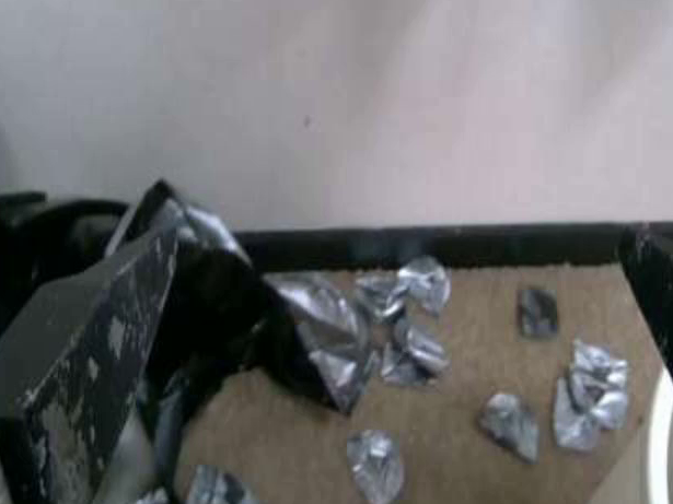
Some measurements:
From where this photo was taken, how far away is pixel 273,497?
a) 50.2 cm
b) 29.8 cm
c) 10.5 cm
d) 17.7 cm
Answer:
a) 50.2 cm
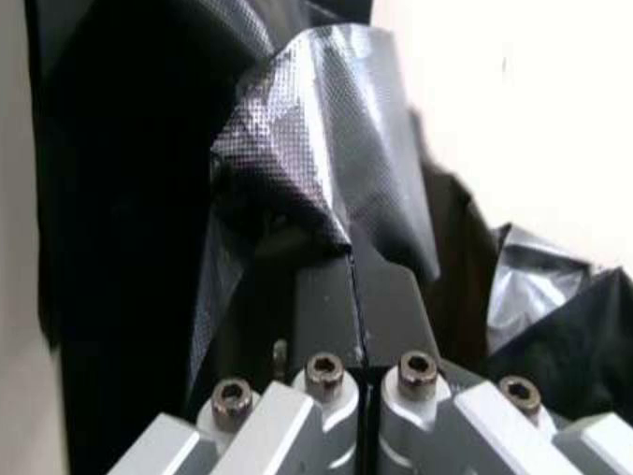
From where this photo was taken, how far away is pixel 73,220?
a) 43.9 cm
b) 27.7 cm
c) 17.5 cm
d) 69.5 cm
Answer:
b) 27.7 cm
